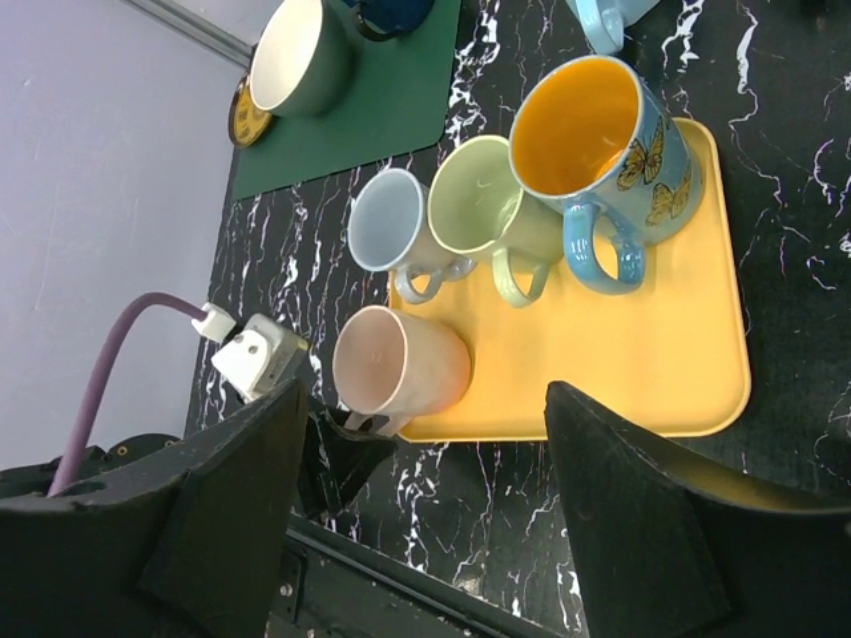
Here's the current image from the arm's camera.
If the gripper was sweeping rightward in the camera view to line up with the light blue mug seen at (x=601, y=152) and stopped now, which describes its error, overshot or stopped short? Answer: Stopped short.
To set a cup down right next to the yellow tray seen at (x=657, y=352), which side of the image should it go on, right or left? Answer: Right.
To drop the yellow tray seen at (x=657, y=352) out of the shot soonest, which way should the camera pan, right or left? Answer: Left.
